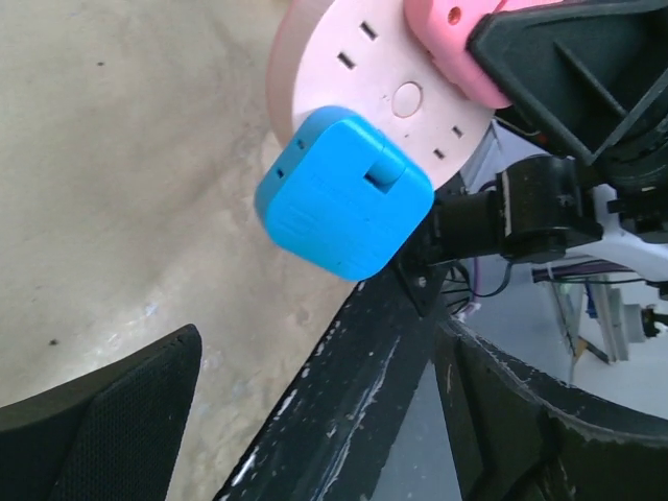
1. If you kept only the pixel columns with index below width / 2, would the pink adapter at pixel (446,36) still be visible?
(A) yes
(B) no
B
2. Looking at this photo, which side of the blue plug holds the pink adapter, right or left?
(A) left
(B) right
B
3. Suppose the image is a map with north at the top. Is the pink adapter north of the blue plug?
(A) yes
(B) no
A
